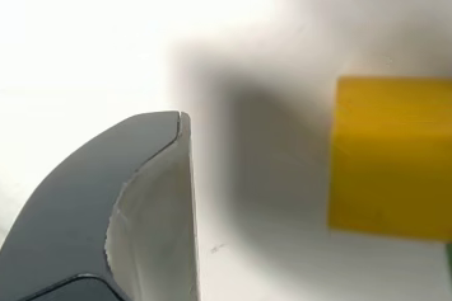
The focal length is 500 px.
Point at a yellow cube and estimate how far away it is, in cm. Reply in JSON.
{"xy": [405, 142], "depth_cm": 14.6}
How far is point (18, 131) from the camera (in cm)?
23.8
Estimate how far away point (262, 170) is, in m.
0.21
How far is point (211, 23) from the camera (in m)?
0.18
